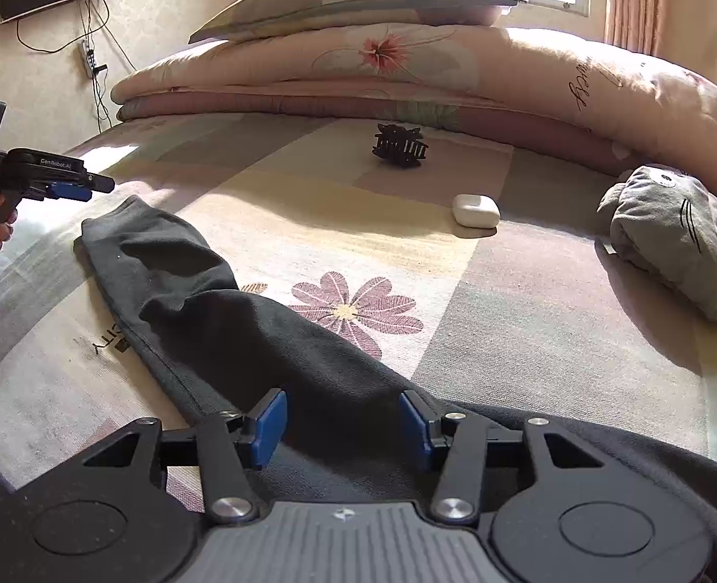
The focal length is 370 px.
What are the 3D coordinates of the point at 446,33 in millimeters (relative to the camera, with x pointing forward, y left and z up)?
(502, -149, 426)

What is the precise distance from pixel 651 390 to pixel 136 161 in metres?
0.838

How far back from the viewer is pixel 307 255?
347mm

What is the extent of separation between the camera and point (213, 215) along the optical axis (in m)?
0.414

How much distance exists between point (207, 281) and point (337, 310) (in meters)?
0.111

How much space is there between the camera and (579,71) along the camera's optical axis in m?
0.420

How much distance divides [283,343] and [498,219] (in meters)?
0.258

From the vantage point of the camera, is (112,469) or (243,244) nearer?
(112,469)

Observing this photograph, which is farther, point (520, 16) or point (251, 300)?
point (520, 16)

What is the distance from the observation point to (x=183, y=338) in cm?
25.7

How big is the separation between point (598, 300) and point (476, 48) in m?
0.431

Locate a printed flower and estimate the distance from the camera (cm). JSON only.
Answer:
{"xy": [351, 311], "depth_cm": 29.0}

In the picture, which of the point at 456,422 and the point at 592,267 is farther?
the point at 592,267

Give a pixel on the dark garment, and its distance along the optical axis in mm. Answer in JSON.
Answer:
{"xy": [276, 338], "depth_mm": 233}

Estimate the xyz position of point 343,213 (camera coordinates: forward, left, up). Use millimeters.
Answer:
(401, 16, 84)

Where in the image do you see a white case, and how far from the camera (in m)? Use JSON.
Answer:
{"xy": [475, 211], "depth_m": 0.365}

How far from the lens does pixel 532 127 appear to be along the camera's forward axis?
1.727 feet

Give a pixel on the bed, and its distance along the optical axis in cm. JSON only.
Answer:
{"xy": [533, 318], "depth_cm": 27.1}

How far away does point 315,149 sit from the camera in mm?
556

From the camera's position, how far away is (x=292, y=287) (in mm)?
315

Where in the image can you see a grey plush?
[680,237]

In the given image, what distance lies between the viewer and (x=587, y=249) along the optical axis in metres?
0.340
